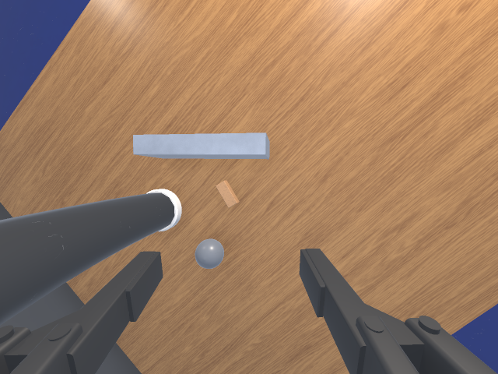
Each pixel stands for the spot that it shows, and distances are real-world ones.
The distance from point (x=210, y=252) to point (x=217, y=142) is 20.1 centimetres.
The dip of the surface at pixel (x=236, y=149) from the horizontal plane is 0 deg.
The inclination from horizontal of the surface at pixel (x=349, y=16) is 0 deg.
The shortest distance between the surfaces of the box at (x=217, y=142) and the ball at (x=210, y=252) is 16.1 centimetres.
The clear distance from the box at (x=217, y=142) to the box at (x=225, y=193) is 4.4 centimetres.
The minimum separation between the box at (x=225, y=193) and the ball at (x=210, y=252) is 6.9 centimetres.
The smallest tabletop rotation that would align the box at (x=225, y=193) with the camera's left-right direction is 59 deg.
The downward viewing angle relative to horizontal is 80 deg.
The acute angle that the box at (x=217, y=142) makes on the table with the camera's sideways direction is 1 deg.
